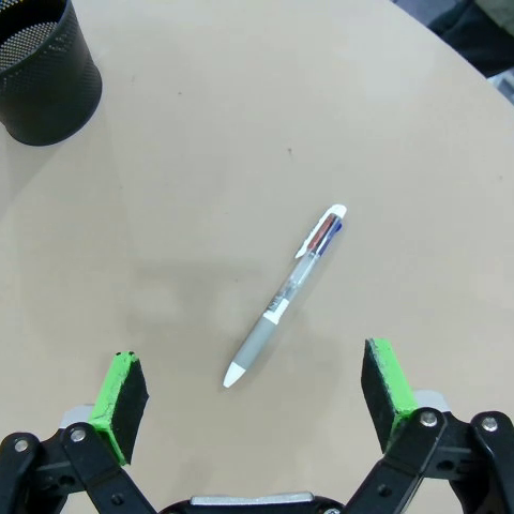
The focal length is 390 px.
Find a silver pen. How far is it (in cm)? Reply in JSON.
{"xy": [289, 295], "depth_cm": 24.4}
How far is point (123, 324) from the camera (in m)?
0.236
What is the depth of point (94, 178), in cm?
24.1
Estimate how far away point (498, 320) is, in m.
0.274
